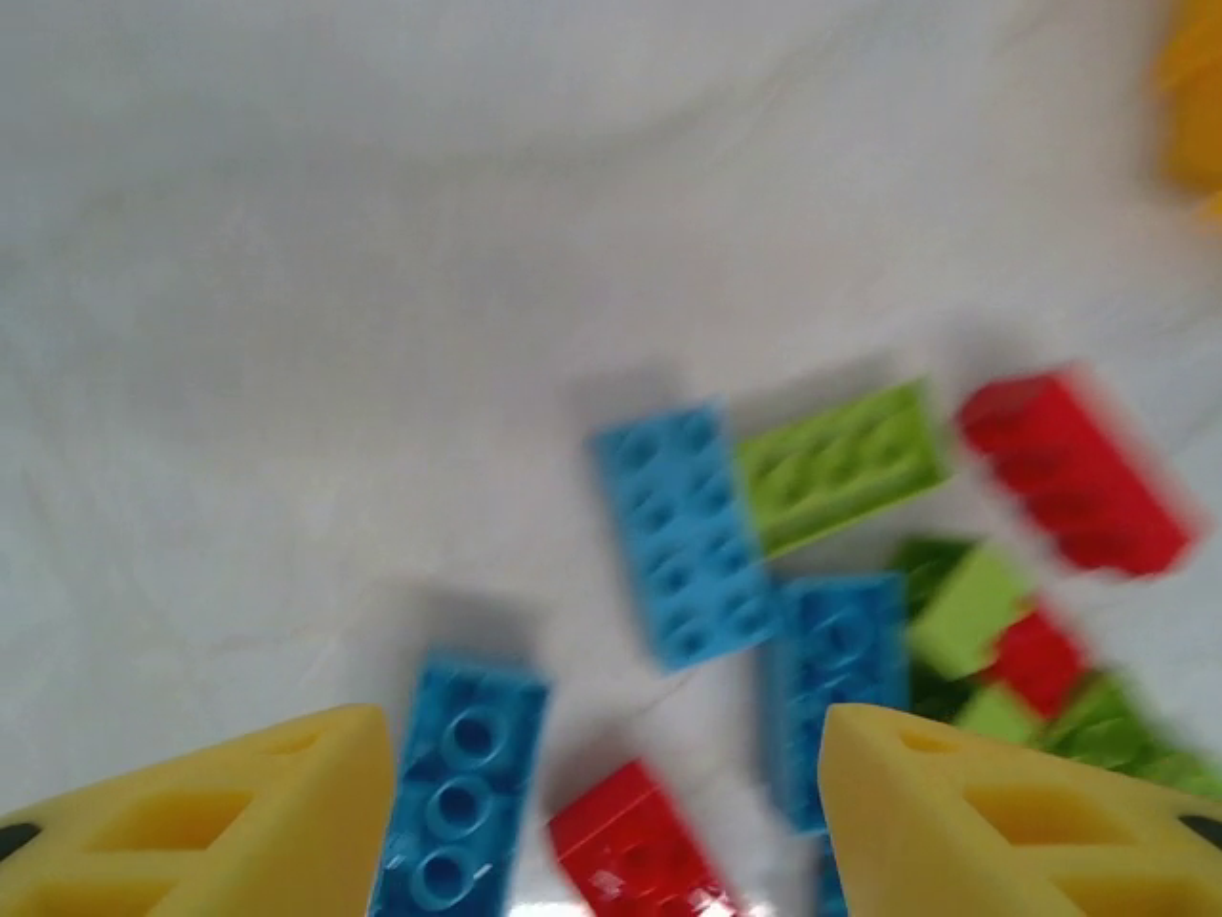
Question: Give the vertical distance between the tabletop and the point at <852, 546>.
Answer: 0.0 cm

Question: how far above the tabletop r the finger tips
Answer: 10.8 cm

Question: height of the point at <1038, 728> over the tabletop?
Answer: 2.2 cm

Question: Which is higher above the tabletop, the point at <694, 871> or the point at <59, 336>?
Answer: The point at <694, 871>

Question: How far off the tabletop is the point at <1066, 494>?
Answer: 2.2 cm

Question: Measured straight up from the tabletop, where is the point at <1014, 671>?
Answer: 2.1 cm

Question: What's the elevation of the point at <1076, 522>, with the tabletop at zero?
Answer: 1.8 cm

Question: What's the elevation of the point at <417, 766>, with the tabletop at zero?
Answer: 2.3 cm

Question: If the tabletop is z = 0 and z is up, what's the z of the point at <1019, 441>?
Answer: 2.2 cm

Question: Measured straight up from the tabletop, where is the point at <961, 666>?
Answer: 3.1 cm

